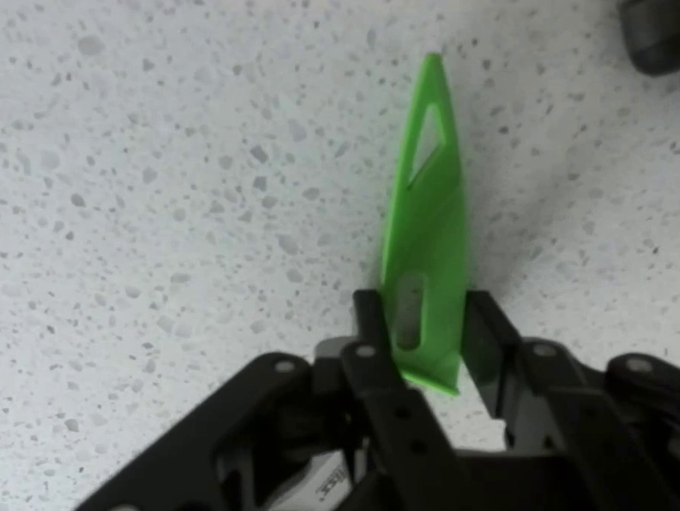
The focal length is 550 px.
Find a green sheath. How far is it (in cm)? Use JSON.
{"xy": [440, 226], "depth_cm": 15.6}
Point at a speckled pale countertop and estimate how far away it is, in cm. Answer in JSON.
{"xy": [173, 226], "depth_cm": 15.9}
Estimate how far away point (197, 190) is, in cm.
15.5
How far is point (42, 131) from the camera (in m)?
0.15
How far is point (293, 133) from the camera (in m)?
0.15
